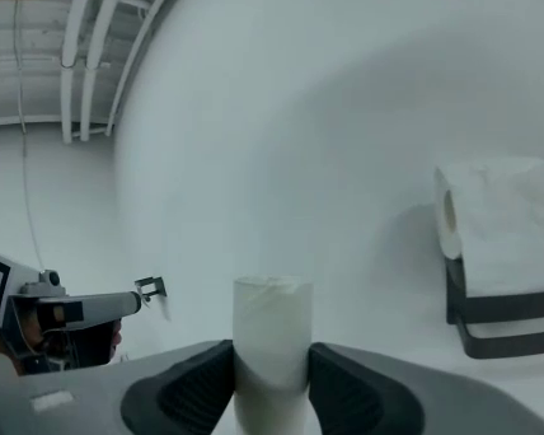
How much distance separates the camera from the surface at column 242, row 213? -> 41.4 cm.
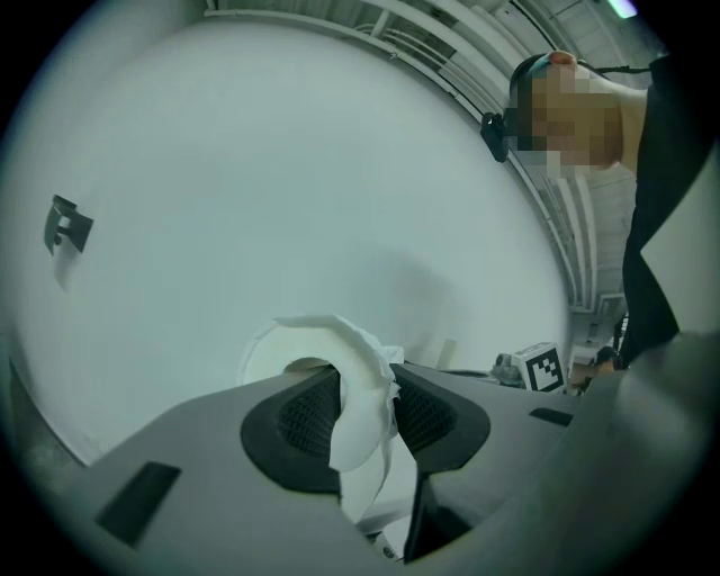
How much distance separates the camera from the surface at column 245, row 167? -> 32.1 cm.
